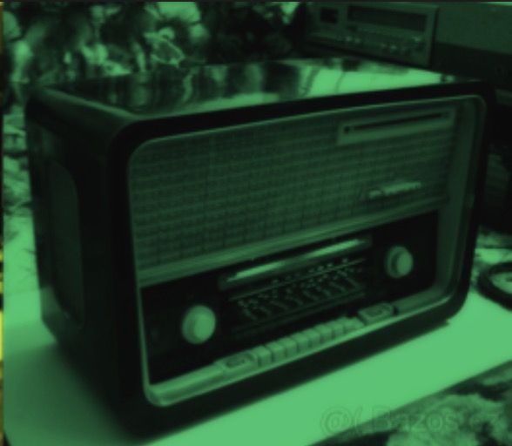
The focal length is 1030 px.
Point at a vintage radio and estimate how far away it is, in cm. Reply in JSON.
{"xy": [250, 222], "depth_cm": 125.2}
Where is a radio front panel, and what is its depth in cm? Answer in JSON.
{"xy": [293, 237], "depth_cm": 128.8}
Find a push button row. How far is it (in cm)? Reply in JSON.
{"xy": [301, 341], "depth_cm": 130.1}
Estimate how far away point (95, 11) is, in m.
1.65
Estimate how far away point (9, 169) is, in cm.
158.8
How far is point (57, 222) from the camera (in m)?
1.27
